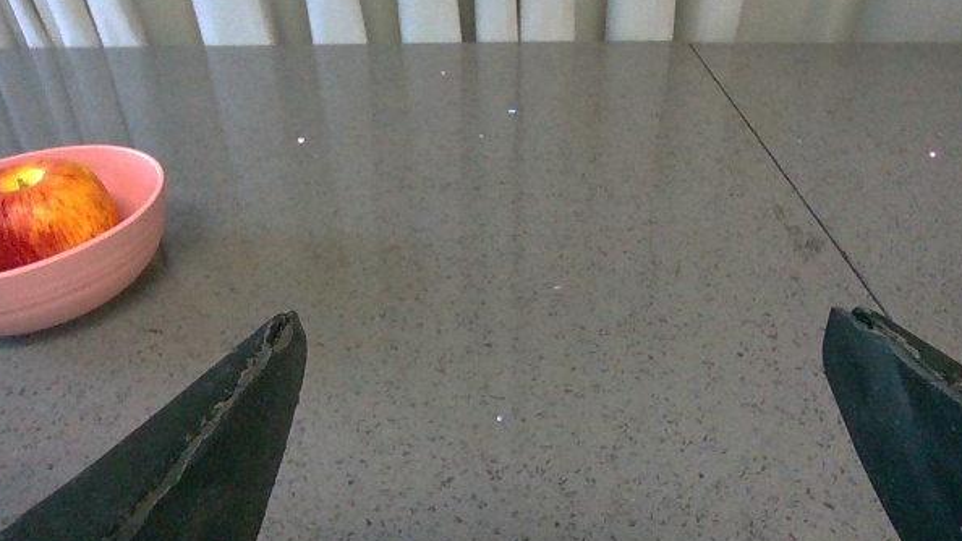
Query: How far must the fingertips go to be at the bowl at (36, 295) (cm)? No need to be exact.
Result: 29 cm.
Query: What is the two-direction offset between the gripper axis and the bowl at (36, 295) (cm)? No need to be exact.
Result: Left 22 cm, down 12 cm.
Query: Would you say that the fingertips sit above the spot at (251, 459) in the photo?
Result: Yes.
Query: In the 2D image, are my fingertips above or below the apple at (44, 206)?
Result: Below.
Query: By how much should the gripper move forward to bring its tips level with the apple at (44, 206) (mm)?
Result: 197 mm.
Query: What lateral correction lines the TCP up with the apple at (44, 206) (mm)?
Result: Left 235 mm.
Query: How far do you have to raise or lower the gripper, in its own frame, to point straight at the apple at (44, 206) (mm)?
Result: Down 103 mm.
